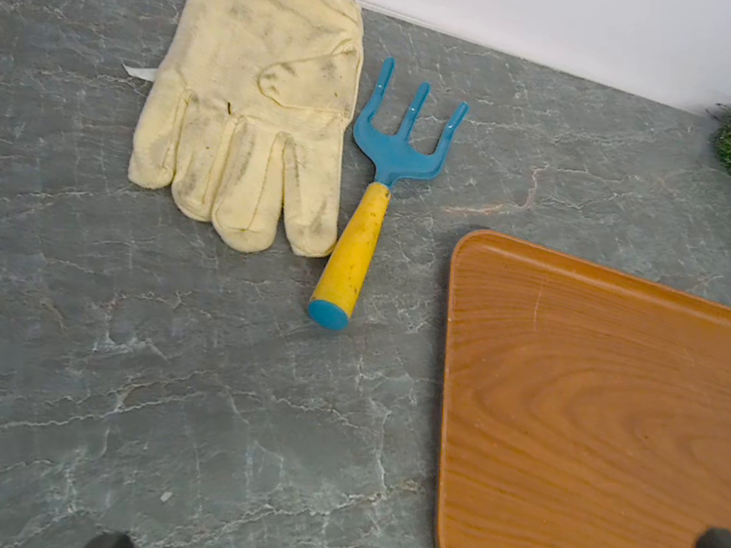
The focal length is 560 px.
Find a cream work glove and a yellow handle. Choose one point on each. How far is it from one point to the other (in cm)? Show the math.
Cream work glove: pixel (257, 80), depth ~ 40.0 cm
Yellow handle: pixel (335, 297), depth ~ 31.9 cm
Gap in the image plane ~ 15.2 cm
Depth gap = 40.0 - 31.9 = 8.1 cm
Total distance = sqrt(gap in the image plane**2 + depth gap**2) = sqrt(15.2**2 + 8.1**2) = 17.2 cm
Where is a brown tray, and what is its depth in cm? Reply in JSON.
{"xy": [631, 405], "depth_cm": 37.8}
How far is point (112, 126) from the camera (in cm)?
35.1
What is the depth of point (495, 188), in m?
0.44
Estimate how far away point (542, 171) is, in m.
0.47
